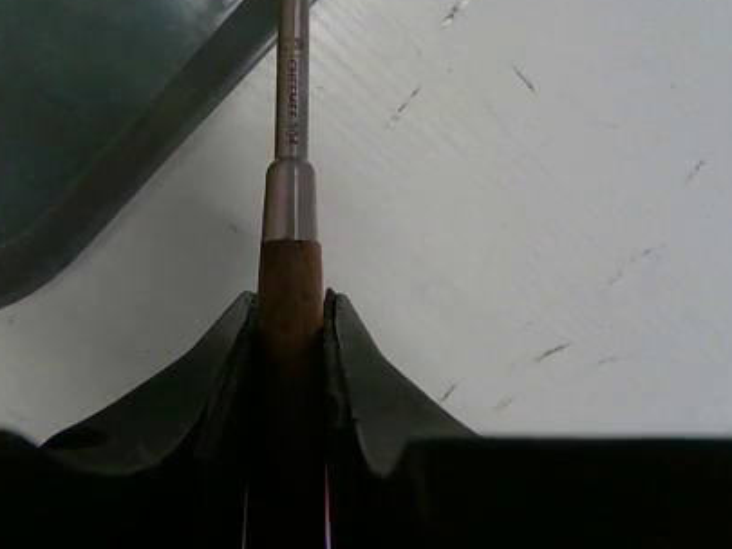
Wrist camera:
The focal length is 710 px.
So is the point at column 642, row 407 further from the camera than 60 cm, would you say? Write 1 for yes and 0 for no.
0
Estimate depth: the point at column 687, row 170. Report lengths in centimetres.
24.6 cm
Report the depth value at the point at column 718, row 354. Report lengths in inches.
11.1 in
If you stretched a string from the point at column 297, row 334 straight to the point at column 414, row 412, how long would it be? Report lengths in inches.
1.4 in
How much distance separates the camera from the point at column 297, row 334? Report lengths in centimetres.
11.6 cm
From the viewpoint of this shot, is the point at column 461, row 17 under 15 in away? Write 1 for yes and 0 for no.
1
